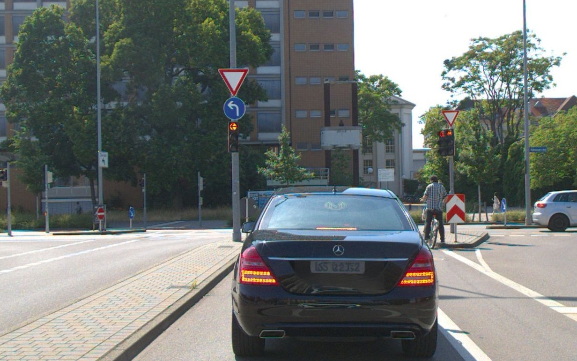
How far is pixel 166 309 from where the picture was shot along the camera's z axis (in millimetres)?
8906

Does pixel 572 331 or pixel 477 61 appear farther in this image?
pixel 477 61

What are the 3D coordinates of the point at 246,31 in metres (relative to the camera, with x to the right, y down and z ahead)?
(-3.63, -12.46, 66.71)

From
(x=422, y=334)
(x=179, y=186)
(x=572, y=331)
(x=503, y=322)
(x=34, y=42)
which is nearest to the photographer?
(x=422, y=334)

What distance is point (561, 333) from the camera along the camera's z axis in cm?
805

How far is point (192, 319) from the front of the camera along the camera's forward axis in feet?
29.1

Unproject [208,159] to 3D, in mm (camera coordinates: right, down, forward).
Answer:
(-6641, -1678, 63219)

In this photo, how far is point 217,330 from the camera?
8.25 metres

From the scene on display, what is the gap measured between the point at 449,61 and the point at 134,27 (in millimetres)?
31785

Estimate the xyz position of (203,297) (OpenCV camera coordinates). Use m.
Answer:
(-1.19, 1.55, 10.61)

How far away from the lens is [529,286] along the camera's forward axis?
1190 centimetres

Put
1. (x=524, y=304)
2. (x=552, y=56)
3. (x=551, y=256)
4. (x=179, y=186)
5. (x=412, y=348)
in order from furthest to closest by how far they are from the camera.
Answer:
(x=552, y=56) → (x=179, y=186) → (x=551, y=256) → (x=524, y=304) → (x=412, y=348)

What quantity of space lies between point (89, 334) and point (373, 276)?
9.84 feet

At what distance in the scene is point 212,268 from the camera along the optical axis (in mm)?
13595

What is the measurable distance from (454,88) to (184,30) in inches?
1224

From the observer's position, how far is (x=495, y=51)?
7624 centimetres

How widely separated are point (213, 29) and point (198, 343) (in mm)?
54043

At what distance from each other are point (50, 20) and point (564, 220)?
4509 centimetres

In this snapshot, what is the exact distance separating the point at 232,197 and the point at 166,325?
2281 inches

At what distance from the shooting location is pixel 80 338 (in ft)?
23.8

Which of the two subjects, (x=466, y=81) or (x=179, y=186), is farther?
(x=466, y=81)

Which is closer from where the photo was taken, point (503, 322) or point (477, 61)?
point (503, 322)

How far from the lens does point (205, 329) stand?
828cm
